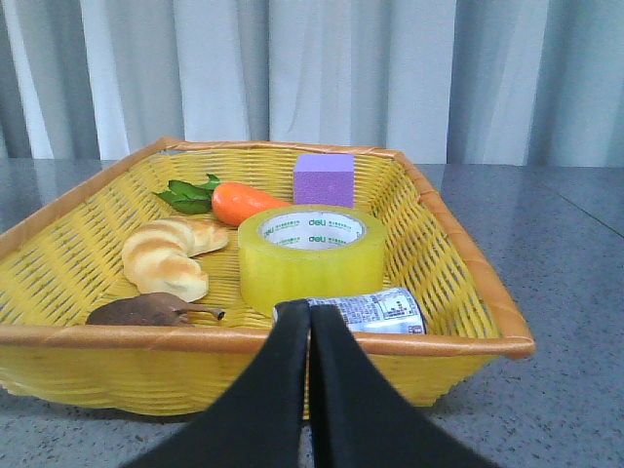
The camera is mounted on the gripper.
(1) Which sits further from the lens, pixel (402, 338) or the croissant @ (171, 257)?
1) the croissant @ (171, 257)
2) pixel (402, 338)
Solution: 1
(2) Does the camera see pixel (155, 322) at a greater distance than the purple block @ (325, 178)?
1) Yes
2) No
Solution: 2
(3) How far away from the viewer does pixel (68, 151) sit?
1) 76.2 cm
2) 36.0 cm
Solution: 1
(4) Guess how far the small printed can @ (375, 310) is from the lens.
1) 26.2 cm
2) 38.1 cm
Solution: 1
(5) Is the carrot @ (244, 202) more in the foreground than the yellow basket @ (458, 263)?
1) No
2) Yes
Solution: 1
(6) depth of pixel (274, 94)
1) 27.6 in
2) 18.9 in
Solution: 1
